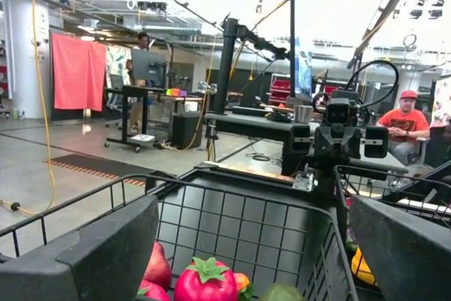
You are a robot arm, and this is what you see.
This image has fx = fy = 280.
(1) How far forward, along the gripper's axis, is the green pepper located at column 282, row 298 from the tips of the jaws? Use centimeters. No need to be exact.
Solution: 13 centimeters
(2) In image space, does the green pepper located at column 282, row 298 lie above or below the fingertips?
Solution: Below
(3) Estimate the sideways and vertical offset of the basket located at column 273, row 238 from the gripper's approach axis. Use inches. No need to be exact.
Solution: Right: 3 inches, down: 10 inches
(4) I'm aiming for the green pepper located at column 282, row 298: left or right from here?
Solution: Right
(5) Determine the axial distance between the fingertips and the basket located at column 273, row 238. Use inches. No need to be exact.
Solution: 13 inches
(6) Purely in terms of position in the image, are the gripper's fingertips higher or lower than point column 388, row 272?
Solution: Higher
